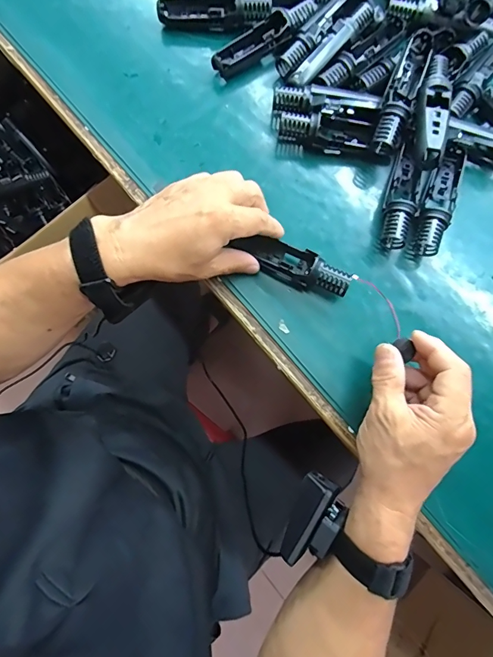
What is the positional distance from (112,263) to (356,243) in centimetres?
23.7

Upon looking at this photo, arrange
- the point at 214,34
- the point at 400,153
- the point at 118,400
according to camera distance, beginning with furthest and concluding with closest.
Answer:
the point at 118,400
the point at 214,34
the point at 400,153

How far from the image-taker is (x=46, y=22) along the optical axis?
45.3 cm

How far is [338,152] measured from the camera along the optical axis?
16.68 inches

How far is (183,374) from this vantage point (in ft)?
1.966

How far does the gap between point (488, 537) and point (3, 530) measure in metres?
0.380

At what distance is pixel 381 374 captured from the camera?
0.318m

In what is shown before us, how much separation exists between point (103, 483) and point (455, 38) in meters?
0.558

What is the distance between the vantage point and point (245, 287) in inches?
15.46

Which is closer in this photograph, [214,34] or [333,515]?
[333,515]

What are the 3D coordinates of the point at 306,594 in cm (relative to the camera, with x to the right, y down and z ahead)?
(5.0, 21.9, 32.9)

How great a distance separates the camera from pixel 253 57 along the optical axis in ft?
1.403

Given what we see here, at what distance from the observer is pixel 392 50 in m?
0.421

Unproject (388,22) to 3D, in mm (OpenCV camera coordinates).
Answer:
(153, -331, 433)

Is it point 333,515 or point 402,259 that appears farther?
point 402,259

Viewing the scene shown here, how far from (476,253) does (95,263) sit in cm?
35.9

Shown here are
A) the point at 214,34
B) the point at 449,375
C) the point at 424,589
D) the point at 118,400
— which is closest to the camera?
the point at 449,375

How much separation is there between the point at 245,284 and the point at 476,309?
227 mm

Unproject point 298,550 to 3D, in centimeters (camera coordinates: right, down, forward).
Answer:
(4.1, 17.9, 32.3)

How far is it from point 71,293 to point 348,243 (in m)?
0.262

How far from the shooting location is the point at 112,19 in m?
0.445

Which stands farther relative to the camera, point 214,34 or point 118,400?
point 118,400

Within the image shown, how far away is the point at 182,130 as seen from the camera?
1.377 feet
